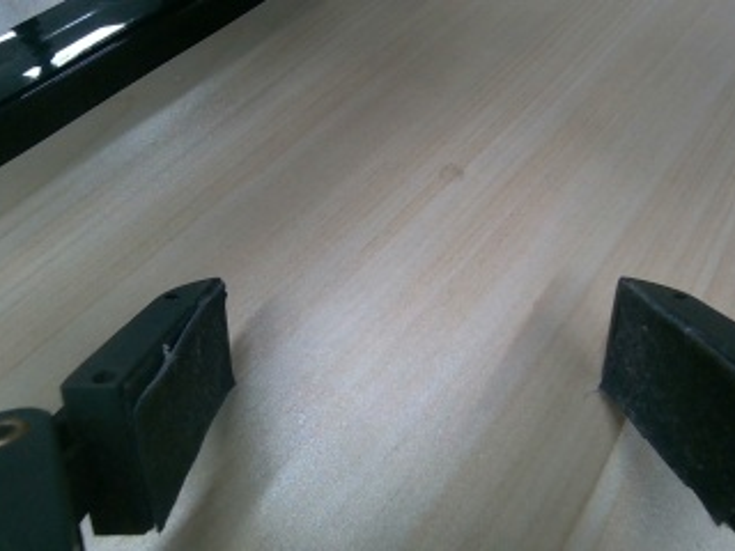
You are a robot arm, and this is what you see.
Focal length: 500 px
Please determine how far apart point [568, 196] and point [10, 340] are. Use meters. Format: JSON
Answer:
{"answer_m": 0.135}
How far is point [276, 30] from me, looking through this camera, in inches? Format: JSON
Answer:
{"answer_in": 6.3}
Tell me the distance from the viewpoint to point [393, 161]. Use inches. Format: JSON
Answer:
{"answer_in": 5.2}
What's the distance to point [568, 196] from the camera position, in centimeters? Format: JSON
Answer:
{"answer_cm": 12.6}
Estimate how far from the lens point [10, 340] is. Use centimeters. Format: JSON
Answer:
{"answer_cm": 10.9}
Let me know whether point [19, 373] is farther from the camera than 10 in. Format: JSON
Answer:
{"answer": false}
